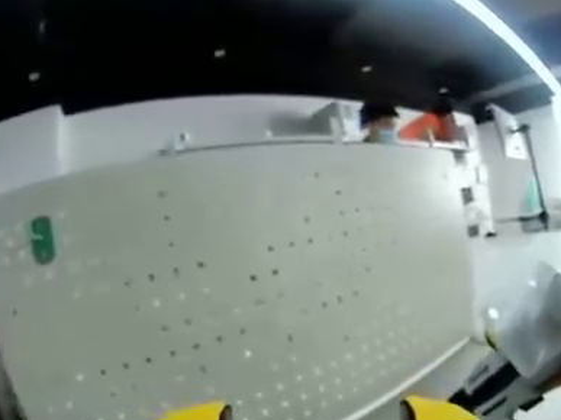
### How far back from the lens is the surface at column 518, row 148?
It's roughly 167.8 cm from the lens.

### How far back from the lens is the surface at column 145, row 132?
It's roughly 258.2 cm from the lens.

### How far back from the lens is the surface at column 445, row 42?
It's roughly 278.0 cm from the lens.

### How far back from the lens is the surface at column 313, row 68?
It's roughly 292.6 cm from the lens.

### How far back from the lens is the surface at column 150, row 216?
It's roughly 28.0 cm from the lens.

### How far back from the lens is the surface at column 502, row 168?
It's roughly 412.4 cm from the lens.

